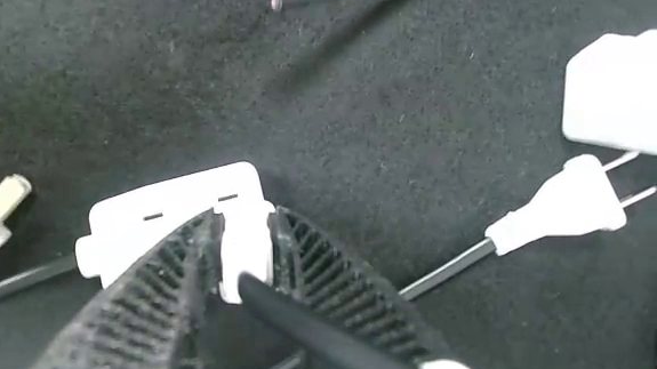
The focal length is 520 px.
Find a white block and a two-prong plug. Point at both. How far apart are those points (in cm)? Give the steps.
White block: pixel (611, 96), depth ≈ 15.9 cm
Two-prong plug: pixel (560, 209), depth ≈ 16.1 cm
Difference in the image plane ≈ 3.8 cm
Depth difference = 16.1 - 15.9 = 0.2 cm
Distance = sqrt(difference in the image plane^2 + depth difference^2) = sqrt(3.8^2 + 0.2^2) = 3.8 cm
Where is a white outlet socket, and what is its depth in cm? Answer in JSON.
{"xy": [154, 227], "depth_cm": 14.8}
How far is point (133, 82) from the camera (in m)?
0.167
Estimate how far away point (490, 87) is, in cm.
17.3
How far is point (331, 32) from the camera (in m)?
0.173
